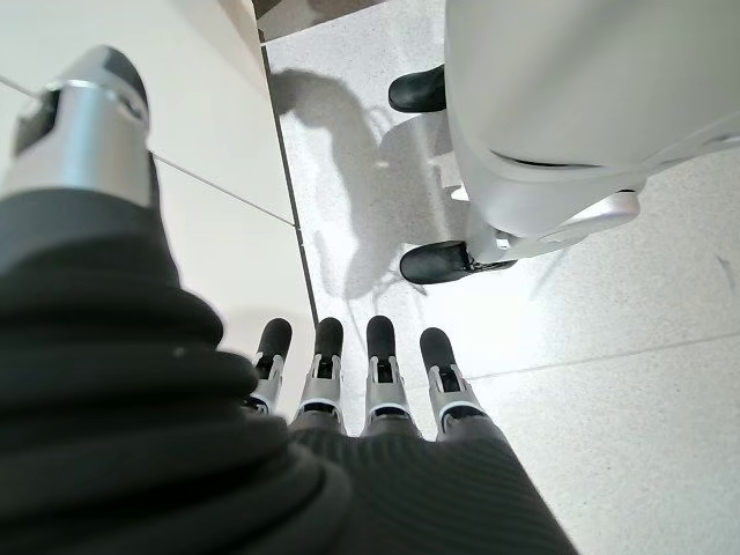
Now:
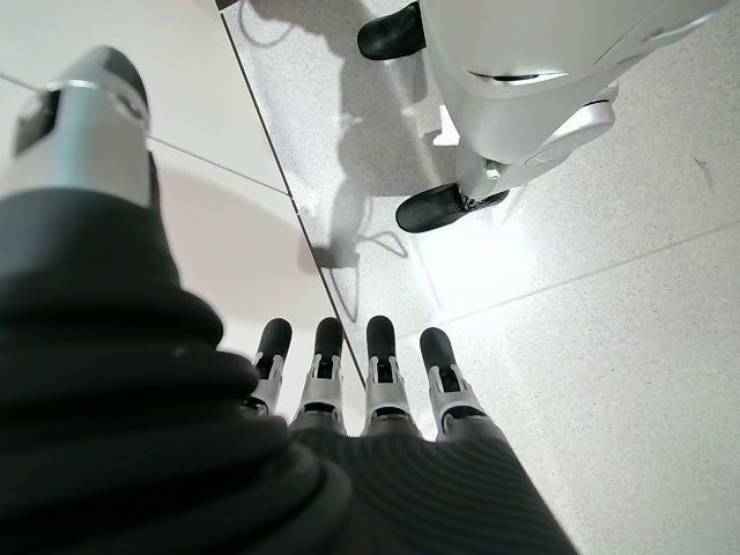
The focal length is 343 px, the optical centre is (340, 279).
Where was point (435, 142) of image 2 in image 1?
[452, 196]
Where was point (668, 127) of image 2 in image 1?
[692, 220]
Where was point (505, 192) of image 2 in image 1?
[513, 261]
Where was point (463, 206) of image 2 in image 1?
[468, 266]
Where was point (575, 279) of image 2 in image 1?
[578, 361]
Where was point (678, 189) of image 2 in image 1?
[697, 284]
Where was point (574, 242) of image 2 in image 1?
[581, 322]
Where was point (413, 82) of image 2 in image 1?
[436, 137]
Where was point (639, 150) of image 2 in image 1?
[660, 239]
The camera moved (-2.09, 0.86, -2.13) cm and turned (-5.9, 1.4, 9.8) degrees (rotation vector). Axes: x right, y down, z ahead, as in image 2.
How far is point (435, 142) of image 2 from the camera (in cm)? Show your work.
Same point in image 1: (452, 196)
Lens distortion: small
With the camera's turn undone = (452, 196) rotated by (5.9, -1.4, -9.8) degrees = (427, 141)
Parallax in x = 427 − 435 = -8 px, too small to triangulate
Estimated depth ≈ 56.4 cm
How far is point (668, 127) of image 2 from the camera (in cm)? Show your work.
Same point in image 1: (692, 220)
Lens distortion: small
With the camera's turn undone = (692, 220) rotated by (5.9, -1.4, -9.8) degrees = (668, 125)
Parallax in y = 125 − 127 = -2 px, too small to triangulate
Estimated depth ≈ 51.4 cm
